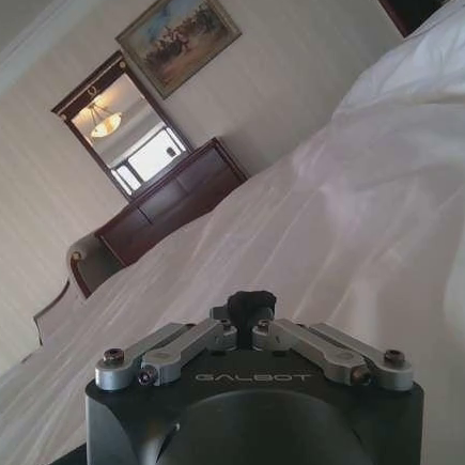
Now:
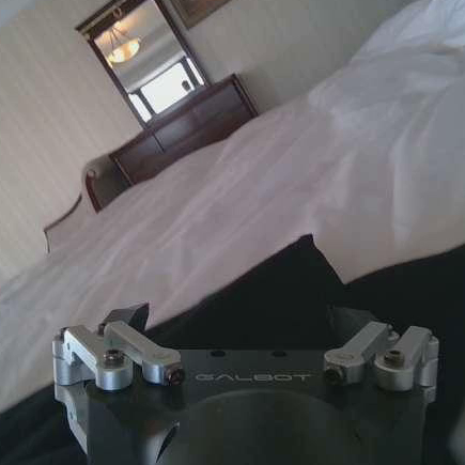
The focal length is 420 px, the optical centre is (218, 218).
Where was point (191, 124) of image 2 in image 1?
[177, 193]
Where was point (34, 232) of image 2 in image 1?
[24, 321]
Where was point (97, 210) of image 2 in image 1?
[87, 294]
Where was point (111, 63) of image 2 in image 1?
[93, 140]
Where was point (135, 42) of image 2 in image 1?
[116, 115]
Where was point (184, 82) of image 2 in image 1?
[168, 149]
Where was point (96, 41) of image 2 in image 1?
[75, 120]
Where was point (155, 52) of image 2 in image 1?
[137, 124]
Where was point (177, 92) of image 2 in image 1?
[163, 160]
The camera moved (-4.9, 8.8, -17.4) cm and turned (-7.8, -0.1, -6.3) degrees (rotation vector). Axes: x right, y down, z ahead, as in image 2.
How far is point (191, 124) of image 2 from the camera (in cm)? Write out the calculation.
Match in image 1: (177, 193)
Lens distortion: small
Without the rotation = (177, 193) rotated by (7.8, 0.1, 6.3) degrees = (183, 130)
Shift in x = 183 - 191 = -8 px, too small to triangulate
Estimated depth ≈ 313.5 cm
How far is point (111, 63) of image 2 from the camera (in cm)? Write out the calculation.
Match in image 1: (93, 140)
Lens distortion: small
Without the rotation = (93, 140) rotated by (7.8, 0.1, 6.3) degrees = (102, 65)
Shift in x = 102 - 111 = -9 px, too small to triangulate
Estimated depth ≈ 349.4 cm
